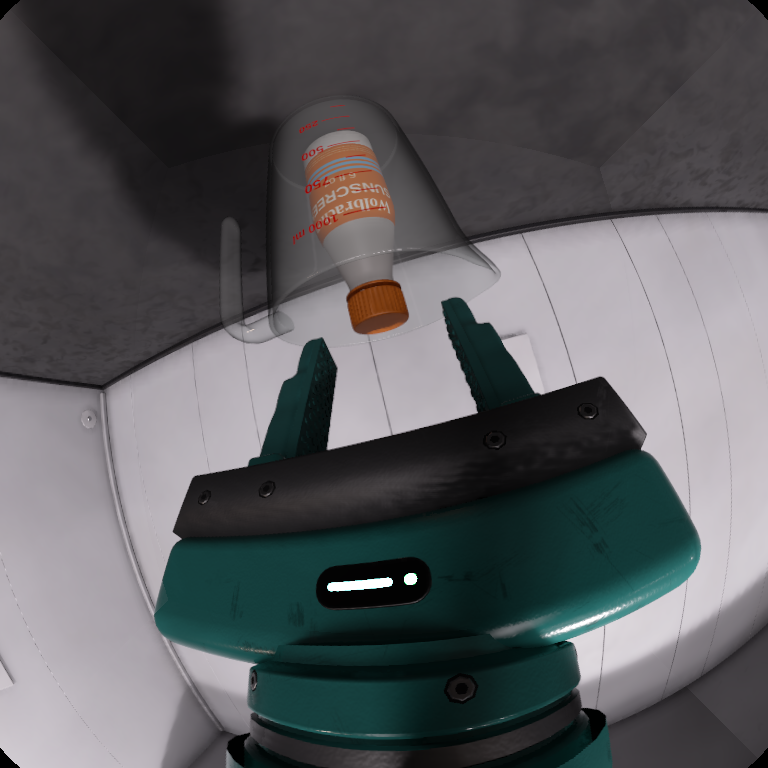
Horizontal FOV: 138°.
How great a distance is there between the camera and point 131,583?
418 millimetres

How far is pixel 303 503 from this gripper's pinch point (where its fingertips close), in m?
0.10

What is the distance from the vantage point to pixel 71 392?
42.1cm

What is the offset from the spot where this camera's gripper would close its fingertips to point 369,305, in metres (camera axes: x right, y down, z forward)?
(-0.009, -0.017, 0.008)

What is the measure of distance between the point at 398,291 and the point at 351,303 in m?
0.03

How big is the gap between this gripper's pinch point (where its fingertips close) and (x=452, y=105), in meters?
0.19

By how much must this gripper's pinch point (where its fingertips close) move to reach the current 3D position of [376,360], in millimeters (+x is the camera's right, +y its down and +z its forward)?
(-10, -6, 238)

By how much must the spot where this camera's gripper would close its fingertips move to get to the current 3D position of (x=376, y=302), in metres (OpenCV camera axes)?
(-0.005, -0.018, 0.007)

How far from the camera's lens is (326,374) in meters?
0.14

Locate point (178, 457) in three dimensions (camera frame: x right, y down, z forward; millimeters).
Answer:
(-339, 121, 441)

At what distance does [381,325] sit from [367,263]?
0.04m

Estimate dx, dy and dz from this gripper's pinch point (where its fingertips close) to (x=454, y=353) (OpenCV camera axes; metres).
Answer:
(0.082, -0.013, 0.220)

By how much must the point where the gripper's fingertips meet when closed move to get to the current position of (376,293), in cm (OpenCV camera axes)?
(-0.5, -2.3, 0.8)

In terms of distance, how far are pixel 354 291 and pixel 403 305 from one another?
2.7 cm

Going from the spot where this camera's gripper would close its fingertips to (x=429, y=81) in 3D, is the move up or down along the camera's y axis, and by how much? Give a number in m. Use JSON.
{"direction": "up", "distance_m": 0.182}

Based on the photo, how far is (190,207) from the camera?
205 mm

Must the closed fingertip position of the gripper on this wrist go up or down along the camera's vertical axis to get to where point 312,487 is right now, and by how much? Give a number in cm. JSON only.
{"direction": "down", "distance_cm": 4.5}

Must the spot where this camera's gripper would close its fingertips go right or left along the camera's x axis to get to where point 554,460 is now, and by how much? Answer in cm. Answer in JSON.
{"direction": "right", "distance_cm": 2.9}

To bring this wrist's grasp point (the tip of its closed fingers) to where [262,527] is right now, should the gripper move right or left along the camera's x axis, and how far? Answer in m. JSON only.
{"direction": "left", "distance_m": 0.026}

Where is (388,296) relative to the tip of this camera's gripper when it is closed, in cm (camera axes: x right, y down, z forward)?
(0.1, -2.2, 0.9)
